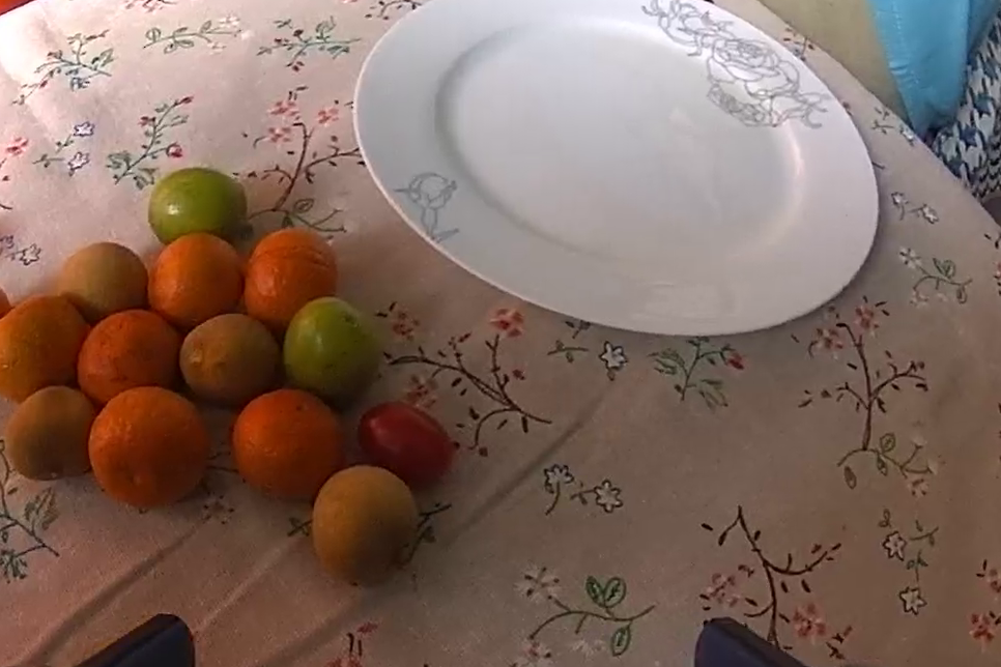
Query: in the picture, is the red tomato at x=400, y=435 down or up relative to the white plate at x=612, y=150?
Result: down
Query: Is the green fruit at x=331, y=351 wider than 6cm across? Write 1 for yes and 0 for no.
Result: 0
Query: Moving the white plate at x=612, y=150 toward the green fruit at x=331, y=351: is that a move to the left or to the right in this view?
Result: left
